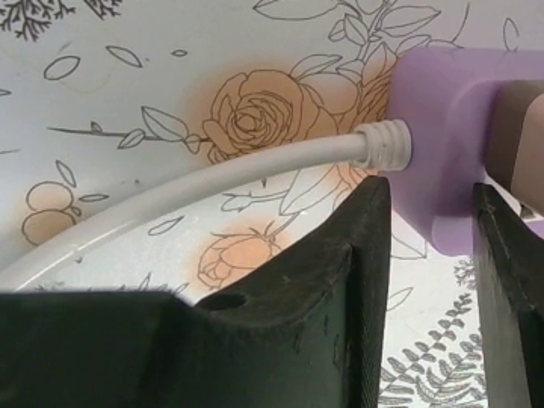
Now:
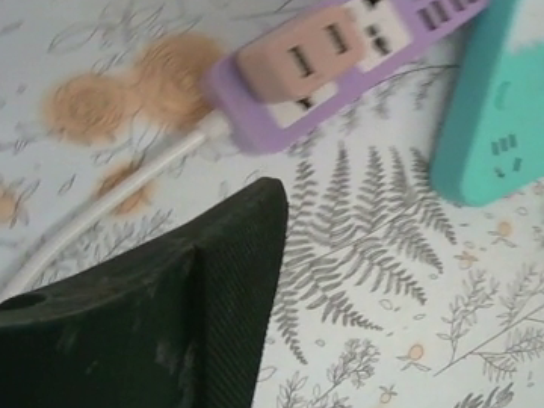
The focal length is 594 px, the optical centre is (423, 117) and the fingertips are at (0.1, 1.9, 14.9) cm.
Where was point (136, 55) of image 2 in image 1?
[364, 70]
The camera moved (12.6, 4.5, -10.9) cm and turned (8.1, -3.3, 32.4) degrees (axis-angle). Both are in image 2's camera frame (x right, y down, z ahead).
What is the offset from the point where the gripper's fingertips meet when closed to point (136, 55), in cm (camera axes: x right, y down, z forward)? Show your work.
Match in image 1: (364, 70)
Lens distortion: small
Corrected for the turn = (364, 70) rotated by (-8.1, 3.3, -32.4) degrees = (404, 179)
Parallax in x = 404 - 136 = 268 px
Pixels from centre = 404 - 423 = -19 px
Depth = (focal length × move right - pixels from centre × move ahead) / parallax = (594 × 12.6 - (-19) × (-10.9)) / 268 = (7484.4 - 207.1) / 268 = 7277.3 / 268 = 27.2 cm
Right of the camera = (x - centre x) × depth / focal length = (136 - 423) × 27.2 / 594 = -13.1 cm
Down from the camera = (y - centre y) × depth / focal length = (55 - 117) × 27.2 / 594 = -2.8 cm
Offset = (right, down, depth) - fingertips = (-13.1, -2.8, 27.2) - (0.1, 1.9, 14.9) = (-13.2, -4.7, 12.3) cm
Between the fingers? no
